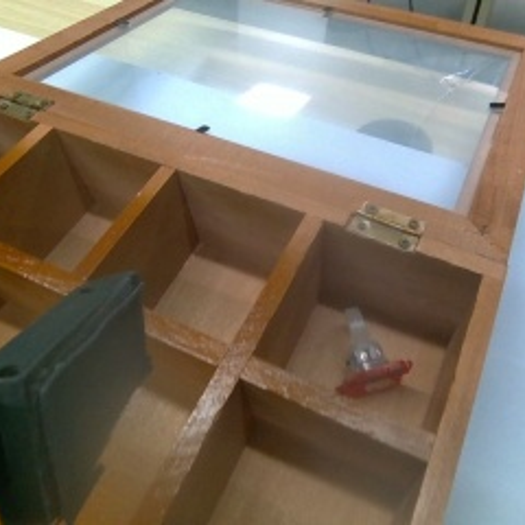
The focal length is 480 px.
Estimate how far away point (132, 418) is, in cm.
18.0
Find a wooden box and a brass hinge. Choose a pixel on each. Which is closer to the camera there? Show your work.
Wooden box: pixel (27, 193), depth ≈ 20.0 cm
Brass hinge: pixel (381, 224), depth ≈ 17.0 cm
Comparison: 17.0 < 20.0
Closer: brass hinge
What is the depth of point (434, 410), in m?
0.154
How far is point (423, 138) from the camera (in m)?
0.256
